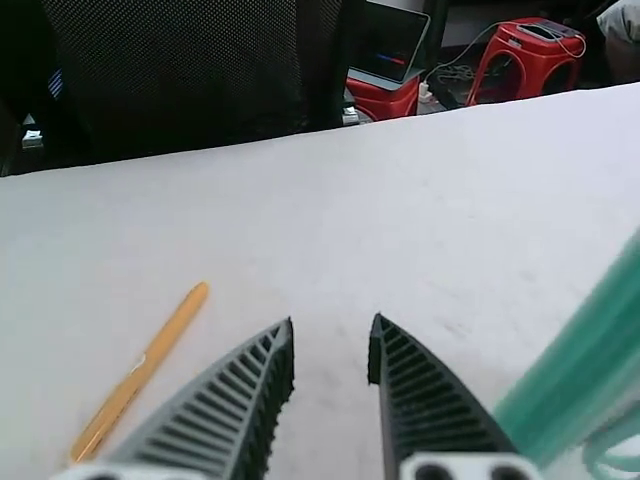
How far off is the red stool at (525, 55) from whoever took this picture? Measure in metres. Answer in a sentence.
Relative to the camera, the red stool at (525, 55) sits at a depth of 1.628 m.
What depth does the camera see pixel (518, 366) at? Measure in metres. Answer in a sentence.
From where the picture was taken, pixel (518, 366) is about 0.277 m away.
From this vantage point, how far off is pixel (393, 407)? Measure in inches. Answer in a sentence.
Seen from the camera, pixel (393, 407) lies at a depth of 3.6 in.
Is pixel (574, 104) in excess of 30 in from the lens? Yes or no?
no
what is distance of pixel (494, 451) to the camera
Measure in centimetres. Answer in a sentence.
Measured from the camera, pixel (494, 451) is 7.8 cm away.
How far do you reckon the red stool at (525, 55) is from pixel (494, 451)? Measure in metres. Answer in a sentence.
The direct distance between the red stool at (525, 55) and pixel (494, 451) works out to 1.842 m.
